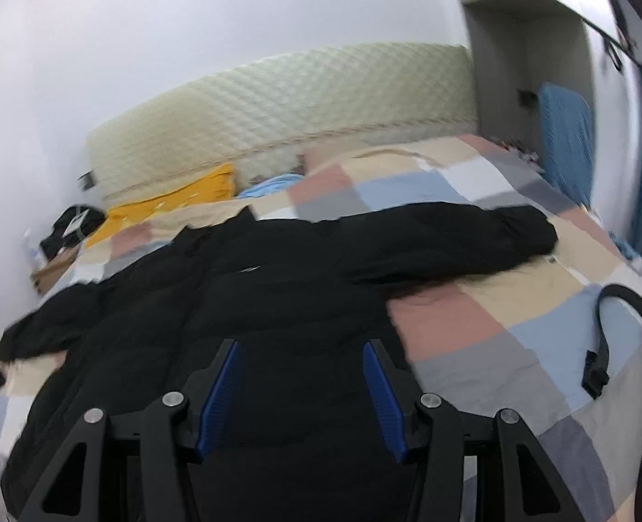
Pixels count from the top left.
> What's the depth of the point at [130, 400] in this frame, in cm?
About 25.8 centimetres.
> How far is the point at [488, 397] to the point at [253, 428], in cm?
Roughly 25.4 centimetres in a straight line.
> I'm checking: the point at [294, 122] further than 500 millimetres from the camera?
yep
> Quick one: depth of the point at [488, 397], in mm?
About 250 millimetres.
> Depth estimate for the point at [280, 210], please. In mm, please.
About 772 millimetres.
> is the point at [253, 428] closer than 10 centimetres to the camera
nope
